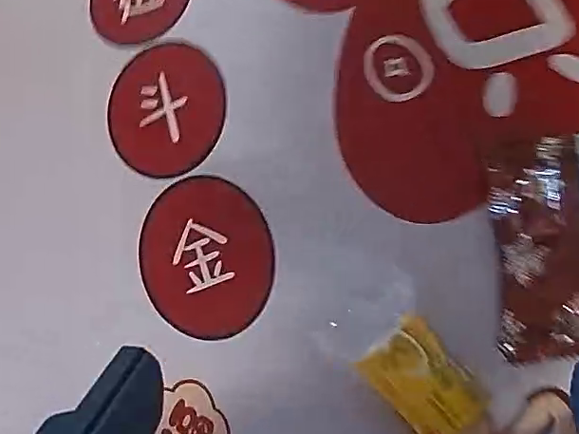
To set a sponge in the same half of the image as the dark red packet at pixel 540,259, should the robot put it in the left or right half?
Right

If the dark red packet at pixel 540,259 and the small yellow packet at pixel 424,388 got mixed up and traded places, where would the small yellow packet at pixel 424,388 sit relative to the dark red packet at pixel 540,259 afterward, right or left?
Right

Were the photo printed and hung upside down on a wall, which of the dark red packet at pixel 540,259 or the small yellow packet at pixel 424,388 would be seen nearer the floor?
The dark red packet

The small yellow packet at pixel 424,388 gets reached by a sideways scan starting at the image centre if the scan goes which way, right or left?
Right

